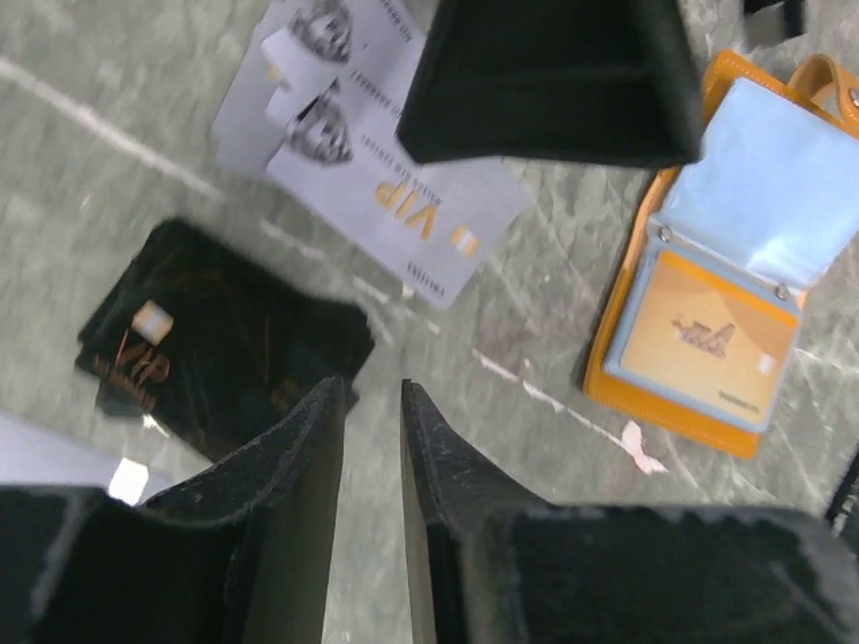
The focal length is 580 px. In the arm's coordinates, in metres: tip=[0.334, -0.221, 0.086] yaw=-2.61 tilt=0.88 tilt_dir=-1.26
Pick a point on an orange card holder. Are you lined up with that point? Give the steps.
Orange card holder: pixel (822, 83)
Going straight down, the gripper lands at: (333, 365)
Error right in the picture: about 0.208 m
Error up in the picture: about 0.119 m
Picture right, in the arm's axes = (cos(yaw), sin(yaw)) = (cos(-2.61), sin(-2.61)) = (-0.862, -0.507)
Picture up, in the arm's axes = (-sin(yaw), cos(yaw)) = (0.507, -0.862)
Move = error right * picture right + error up * picture up = 0.208 * (-0.862, -0.507) + 0.119 * (0.507, -0.862) = (-0.119, -0.208) m
Target = tip + move = (0.334, -0.221) + (-0.119, -0.208) = (0.215, -0.429) m
Distance to move = sqrt((-0.119)^2 + (-0.208)^2) = 0.240 m
Lined up (within 0.02 m)? 0.240 >= 0.02, so no
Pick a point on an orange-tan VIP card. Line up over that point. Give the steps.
Orange-tan VIP card: pixel (708, 329)
Going straight down, the gripper lands at: (333, 365)
Error right in the picture: about 0.165 m
Error up in the picture: about 0.013 m
Picture right, in the arm's axes = (cos(yaw), sin(yaw)) = (cos(-2.61), sin(-2.61)) = (-0.862, -0.507)
Picture up, in the arm's axes = (-sin(yaw), cos(yaw)) = (0.507, -0.862)
Move = error right * picture right + error up * picture up = 0.165 * (-0.862, -0.507) + 0.013 * (0.507, -0.862) = (-0.136, -0.095) m
Target = tip + move = (0.334, -0.221) + (-0.136, -0.095) = (0.198, -0.316) m
Distance to move = sqrt((-0.136)^2 + (-0.095)^2) = 0.166 m
Already lined up (within 0.02 m)? 0.166 >= 0.02, so no
